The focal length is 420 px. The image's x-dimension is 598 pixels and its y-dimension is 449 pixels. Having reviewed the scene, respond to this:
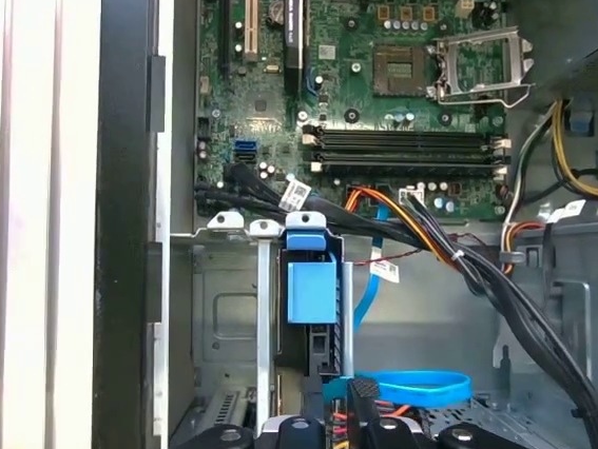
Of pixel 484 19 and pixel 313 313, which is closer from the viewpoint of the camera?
pixel 313 313

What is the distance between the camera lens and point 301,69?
0.27m

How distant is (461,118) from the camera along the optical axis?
1.088 ft

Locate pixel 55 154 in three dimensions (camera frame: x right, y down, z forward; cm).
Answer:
(-19.5, -5.6, 33.9)

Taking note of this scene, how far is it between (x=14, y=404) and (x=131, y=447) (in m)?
0.23

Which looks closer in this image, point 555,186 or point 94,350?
point 94,350

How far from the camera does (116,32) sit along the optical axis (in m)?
0.17

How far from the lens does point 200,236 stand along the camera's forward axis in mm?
188

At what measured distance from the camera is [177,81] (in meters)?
0.26

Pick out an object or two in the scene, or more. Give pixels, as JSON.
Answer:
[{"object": "blue data cable", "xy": [418, 384]}]

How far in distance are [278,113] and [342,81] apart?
0.185 ft

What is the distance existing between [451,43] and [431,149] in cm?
8.9

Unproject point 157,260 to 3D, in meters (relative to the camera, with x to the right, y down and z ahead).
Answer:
(-0.056, 0.014, 0.166)

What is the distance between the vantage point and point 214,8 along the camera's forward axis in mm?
331

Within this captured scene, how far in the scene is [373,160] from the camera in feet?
1.04

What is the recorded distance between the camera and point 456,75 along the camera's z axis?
1.086ft

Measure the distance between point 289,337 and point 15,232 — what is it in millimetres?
269

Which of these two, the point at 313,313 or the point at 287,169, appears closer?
the point at 313,313
